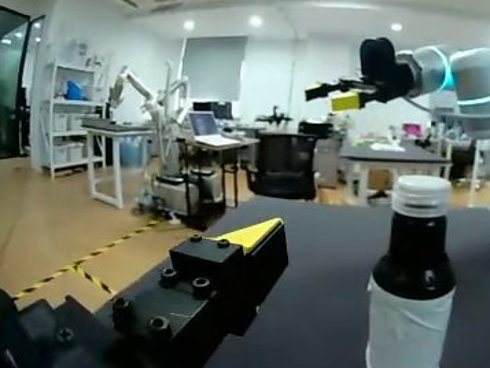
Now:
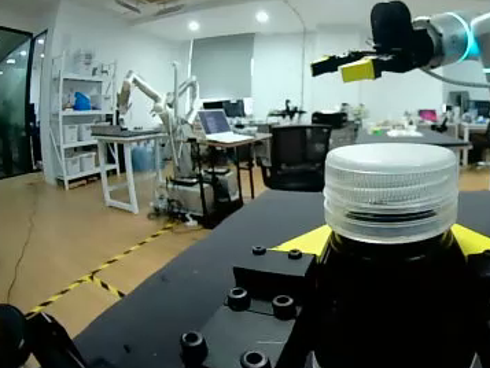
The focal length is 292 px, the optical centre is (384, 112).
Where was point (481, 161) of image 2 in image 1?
[462, 177]
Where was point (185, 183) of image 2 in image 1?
[171, 181]
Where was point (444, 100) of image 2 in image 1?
[429, 116]
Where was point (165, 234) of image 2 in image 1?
[149, 230]
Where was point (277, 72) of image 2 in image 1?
[267, 76]
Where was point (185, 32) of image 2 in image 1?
[180, 30]
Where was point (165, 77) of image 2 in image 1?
[157, 74]
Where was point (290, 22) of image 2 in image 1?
[283, 29]
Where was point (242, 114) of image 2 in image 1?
[229, 117]
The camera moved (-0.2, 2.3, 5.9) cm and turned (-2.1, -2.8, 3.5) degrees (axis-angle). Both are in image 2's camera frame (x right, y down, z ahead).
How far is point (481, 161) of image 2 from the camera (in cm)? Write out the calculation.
Same point in image 1: (462, 177)
Lens distortion: small
Without the rotation = (462, 177) rotated by (2.1, 2.8, -3.5) degrees = (480, 161)
Disparity in x = 480 - 481 = -1 px, too small to triangulate
Depth: about 408.0 cm
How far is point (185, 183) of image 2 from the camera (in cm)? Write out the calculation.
Same point in image 1: (171, 181)
Lens distortion: too large to triangulate
Depth: about 167.6 cm
